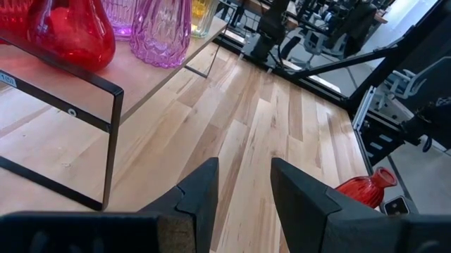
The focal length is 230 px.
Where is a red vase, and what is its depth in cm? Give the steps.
Pixel: (362, 188)
Edges: (362, 176), (376, 206)
Apparent span = sqrt((376 - 362)**2 + (206 - 176)**2) = 33 px
True span ~ 5.6 cm
Depth = focal length * true span / apparent span = 230 * 5.6 / 33 = 39.0 cm
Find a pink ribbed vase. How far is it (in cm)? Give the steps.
Pixel: (162, 22)
Edges: (132, 32), (190, 34)
Apparent span = sqrt((190 - 132)**2 + (34 - 32)**2) = 58 px
True span ~ 6.6 cm
Depth = focal length * true span / apparent span = 230 * 6.6 / 58 = 26.2 cm
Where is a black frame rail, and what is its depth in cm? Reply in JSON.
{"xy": [110, 127], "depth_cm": 18.9}
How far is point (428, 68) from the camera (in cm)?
311.7
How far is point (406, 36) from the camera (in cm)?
63.4
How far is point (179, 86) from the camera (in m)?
0.51
